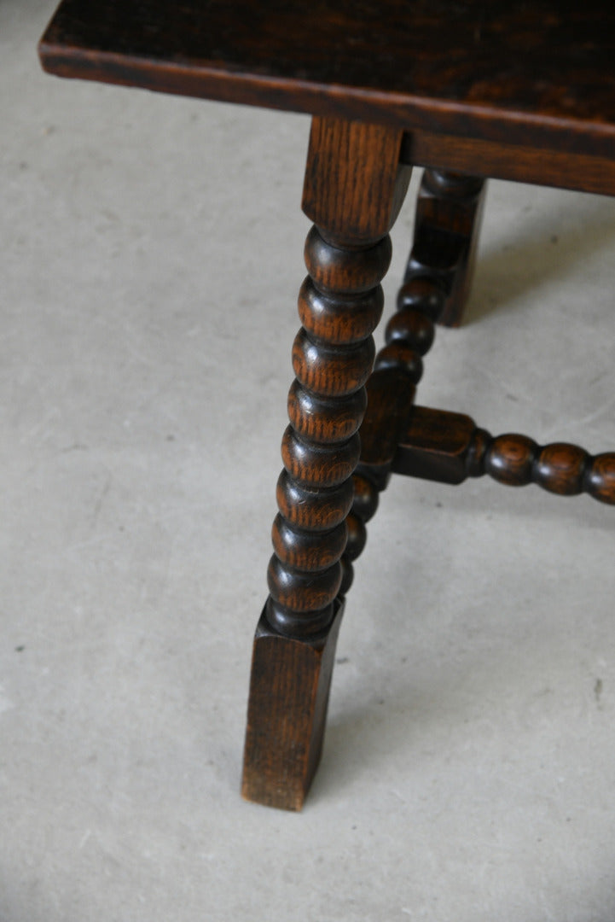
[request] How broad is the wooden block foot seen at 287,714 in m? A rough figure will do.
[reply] Approximately 0.05 meters
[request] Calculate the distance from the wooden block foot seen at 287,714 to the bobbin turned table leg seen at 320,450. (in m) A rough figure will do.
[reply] Approximately 0.20 meters
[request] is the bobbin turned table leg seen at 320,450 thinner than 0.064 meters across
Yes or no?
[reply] Yes
